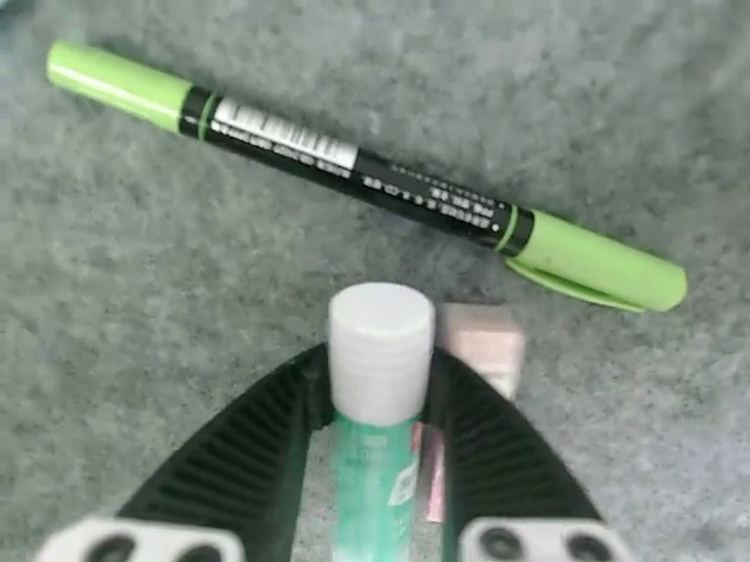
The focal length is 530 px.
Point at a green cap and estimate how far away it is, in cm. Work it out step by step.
Position in the image: (152, 94)
Edge pixels: (48, 58), (181, 107)
Size in the image = √((181 − 48)² + (107 − 58)²) = 142 px
True size ≈ 2.6 cm
Distance = focal length × true size / size in the image = 530 × 2.6 / 142 = 9.7 cm
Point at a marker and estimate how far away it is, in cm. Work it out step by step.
Position in the image: (581, 264)
Edge pixels: (49, 55), (679, 302)
Size in the image = √((679 − 49)² + (302 − 55)²) = 677 px
True size ≈ 14.0 cm
Distance = focal length × true size / size in the image = 530 × 14.0 / 677 = 11.0 cm
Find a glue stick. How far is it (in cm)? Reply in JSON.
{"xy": [381, 322], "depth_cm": 10.6}
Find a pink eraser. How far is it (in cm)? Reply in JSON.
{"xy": [481, 334], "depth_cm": 12.5}
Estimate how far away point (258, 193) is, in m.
0.121
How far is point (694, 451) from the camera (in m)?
0.156
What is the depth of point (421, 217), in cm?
11.3
